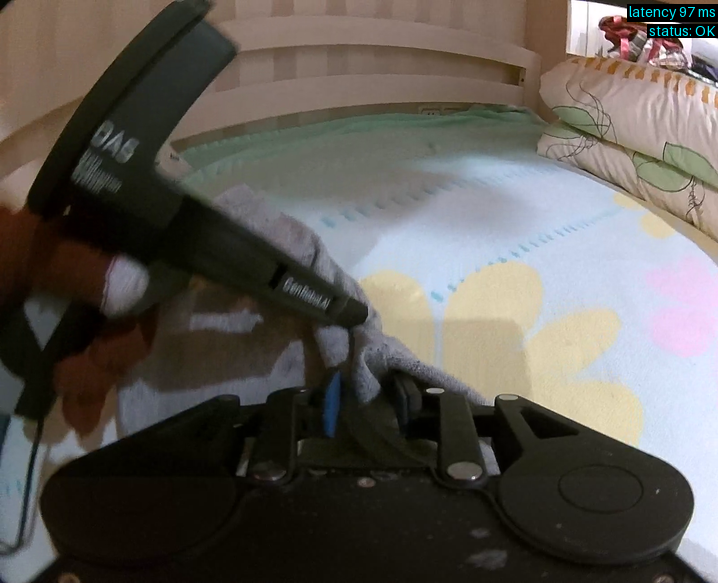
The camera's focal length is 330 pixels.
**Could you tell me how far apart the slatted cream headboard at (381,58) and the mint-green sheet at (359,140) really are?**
9.7in

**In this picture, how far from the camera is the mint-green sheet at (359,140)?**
23.1in

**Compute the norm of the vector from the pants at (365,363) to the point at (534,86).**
48.7in

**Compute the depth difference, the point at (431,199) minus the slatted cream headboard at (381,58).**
-8.3in

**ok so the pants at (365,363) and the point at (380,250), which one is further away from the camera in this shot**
the point at (380,250)

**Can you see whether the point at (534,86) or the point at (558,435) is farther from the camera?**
the point at (534,86)

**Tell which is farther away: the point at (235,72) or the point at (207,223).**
the point at (235,72)

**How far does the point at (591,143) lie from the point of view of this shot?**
19.9in

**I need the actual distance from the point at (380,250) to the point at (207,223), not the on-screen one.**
8.7in

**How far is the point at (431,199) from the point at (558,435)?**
14.4in

